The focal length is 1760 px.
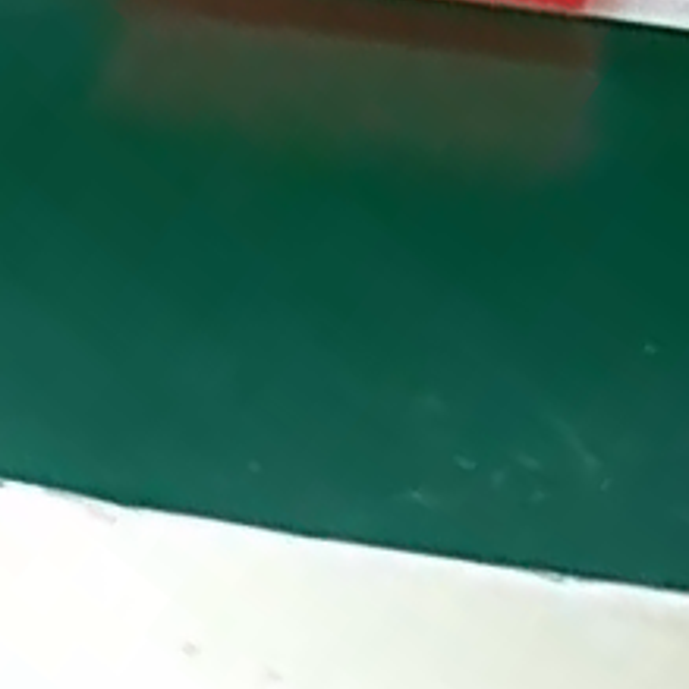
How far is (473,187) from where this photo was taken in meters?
0.94

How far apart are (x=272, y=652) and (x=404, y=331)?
51.5cm

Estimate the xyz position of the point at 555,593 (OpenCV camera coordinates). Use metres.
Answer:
(0.057, 0.068, 0.485)

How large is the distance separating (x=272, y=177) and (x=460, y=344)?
0.446 feet

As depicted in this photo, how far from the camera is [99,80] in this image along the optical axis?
942 millimetres

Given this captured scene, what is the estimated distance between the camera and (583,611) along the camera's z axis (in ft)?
1.57

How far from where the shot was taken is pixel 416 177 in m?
0.95

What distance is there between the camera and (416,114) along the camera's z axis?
37.06 inches

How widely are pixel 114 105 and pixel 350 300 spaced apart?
166 mm

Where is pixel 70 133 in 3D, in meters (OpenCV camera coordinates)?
(-0.149, -0.115, 0.954)

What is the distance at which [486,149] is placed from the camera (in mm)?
922

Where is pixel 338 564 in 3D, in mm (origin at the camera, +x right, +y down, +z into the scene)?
(-2, 62, 493)

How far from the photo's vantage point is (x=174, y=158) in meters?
0.96

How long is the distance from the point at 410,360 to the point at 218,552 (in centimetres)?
48.3

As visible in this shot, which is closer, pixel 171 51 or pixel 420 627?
pixel 420 627

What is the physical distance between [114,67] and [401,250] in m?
0.18

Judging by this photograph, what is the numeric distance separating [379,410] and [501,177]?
148 mm

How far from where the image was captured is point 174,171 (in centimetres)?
96.4

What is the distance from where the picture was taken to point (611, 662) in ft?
1.53
